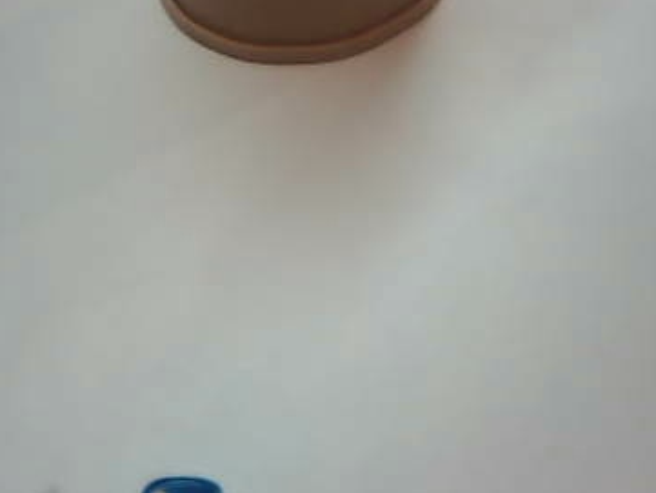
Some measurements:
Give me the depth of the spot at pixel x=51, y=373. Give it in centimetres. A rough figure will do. 14 cm
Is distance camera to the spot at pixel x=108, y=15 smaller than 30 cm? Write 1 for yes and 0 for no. 1
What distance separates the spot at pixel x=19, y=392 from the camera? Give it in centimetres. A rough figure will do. 14 cm
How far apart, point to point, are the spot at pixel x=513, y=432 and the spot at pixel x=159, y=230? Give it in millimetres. 75 mm
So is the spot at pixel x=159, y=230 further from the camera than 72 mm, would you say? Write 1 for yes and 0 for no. 1
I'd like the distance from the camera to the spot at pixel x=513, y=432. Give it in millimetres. 134 mm
